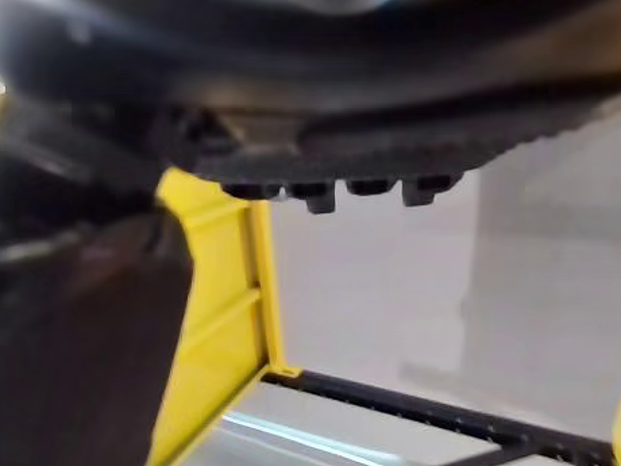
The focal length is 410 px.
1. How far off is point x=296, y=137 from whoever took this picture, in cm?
approximately 5.9 cm
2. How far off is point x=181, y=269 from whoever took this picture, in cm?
approximately 6.0 cm
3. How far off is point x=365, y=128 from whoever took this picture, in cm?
approximately 5.9 cm
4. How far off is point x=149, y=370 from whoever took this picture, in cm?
approximately 5.8 cm
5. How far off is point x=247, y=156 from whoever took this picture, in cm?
approximately 6.3 cm
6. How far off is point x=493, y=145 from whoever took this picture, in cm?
approximately 6.6 cm
